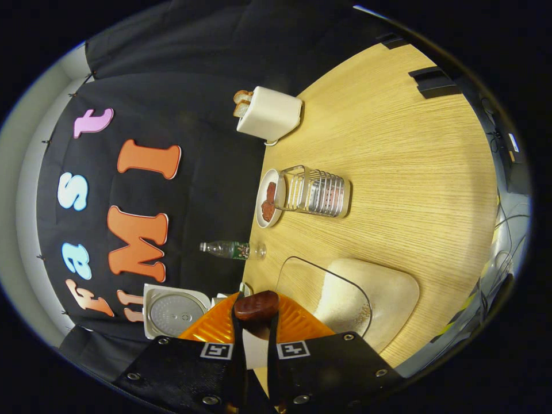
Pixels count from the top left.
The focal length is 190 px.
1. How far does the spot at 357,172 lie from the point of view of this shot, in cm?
30.5
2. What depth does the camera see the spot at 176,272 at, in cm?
72.8
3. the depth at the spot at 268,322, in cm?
8.8
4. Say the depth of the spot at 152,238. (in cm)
67.2
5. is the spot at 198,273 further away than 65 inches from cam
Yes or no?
No
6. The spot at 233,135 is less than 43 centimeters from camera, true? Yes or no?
No
